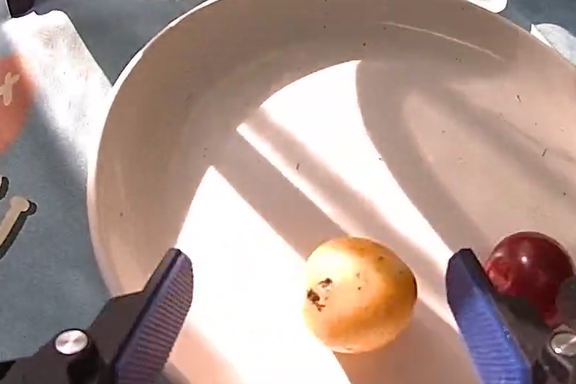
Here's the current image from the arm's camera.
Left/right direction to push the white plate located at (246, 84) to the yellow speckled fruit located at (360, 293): right.
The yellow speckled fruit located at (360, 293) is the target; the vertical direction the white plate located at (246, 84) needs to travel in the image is down.
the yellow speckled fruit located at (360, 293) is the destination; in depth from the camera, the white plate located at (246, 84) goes closer
